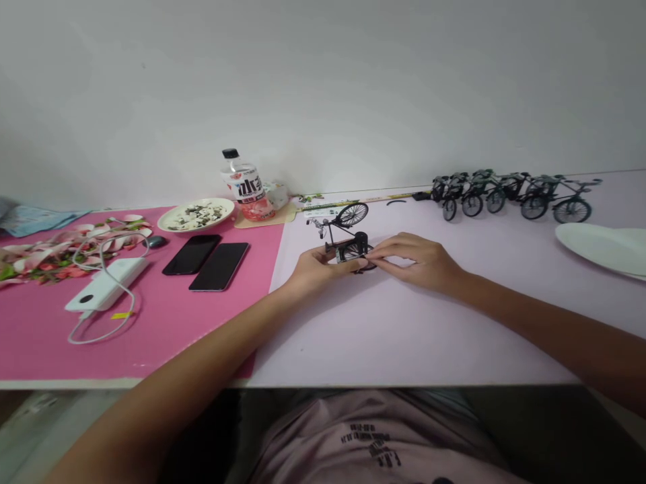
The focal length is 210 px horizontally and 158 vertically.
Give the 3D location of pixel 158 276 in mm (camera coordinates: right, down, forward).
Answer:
(-353, 98, 451)

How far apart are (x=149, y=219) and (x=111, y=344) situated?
0.552 meters

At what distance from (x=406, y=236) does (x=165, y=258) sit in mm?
530

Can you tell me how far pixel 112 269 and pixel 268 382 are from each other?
1.441 ft

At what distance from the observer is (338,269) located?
12.11 inches

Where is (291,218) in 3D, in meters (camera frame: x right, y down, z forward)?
(-0.087, -0.087, 0.585)

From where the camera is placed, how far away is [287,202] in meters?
0.648

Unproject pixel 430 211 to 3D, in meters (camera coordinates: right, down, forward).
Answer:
(0.279, -0.106, 0.553)

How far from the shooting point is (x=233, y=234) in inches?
21.99

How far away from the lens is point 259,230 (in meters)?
0.560

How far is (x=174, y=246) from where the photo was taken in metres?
0.539

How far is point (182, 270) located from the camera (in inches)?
17.89

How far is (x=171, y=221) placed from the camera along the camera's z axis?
0.575 meters

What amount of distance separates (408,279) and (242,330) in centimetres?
24.3

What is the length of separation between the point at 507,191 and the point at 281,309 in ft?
2.132

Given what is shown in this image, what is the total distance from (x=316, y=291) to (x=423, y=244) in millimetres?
174

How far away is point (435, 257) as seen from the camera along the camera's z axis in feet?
0.894

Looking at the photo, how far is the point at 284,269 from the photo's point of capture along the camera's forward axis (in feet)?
1.413
